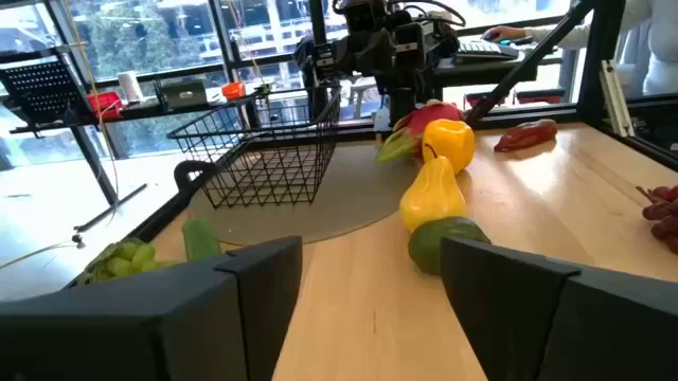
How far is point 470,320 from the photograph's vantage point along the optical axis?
8.8 cm

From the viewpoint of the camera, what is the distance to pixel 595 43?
644mm

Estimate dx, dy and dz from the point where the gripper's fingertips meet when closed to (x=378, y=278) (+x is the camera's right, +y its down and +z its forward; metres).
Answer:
(0.027, 0.067, 0.239)

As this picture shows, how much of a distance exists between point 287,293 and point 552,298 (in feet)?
0.191

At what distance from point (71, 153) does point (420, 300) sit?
454.7 cm

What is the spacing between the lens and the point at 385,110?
815mm

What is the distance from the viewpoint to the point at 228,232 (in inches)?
18.79

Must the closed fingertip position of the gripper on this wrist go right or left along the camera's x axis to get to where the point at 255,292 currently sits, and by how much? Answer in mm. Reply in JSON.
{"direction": "left", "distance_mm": 27}

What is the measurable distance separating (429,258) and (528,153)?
0.393 m

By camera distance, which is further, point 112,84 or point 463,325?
point 112,84

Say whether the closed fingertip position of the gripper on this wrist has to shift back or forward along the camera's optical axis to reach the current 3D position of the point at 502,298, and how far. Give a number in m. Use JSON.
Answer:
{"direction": "back", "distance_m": 0.036}

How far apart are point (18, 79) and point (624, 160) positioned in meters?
3.578

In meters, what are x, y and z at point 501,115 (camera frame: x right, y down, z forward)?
(0.353, -0.172, 0.754)

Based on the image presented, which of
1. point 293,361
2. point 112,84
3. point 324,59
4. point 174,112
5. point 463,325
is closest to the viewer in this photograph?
point 463,325

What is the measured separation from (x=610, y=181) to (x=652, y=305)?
55.1cm

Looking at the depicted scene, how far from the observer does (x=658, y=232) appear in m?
0.348

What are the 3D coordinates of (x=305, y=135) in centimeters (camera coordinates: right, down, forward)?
(-8.8, -13.9, 82.7)

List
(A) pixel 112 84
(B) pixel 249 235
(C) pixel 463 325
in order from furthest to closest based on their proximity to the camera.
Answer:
(A) pixel 112 84, (B) pixel 249 235, (C) pixel 463 325

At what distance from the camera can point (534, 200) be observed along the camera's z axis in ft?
1.498

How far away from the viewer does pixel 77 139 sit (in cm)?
288.2

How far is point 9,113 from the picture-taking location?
3.077 m

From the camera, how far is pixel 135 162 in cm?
401.4

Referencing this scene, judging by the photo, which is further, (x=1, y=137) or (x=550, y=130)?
(x=1, y=137)

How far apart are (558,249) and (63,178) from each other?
4.901 metres

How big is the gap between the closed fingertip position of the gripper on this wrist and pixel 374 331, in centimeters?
20.3

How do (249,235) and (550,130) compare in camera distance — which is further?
(550,130)

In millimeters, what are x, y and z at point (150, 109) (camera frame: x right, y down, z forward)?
(-1320, -583, 2352)
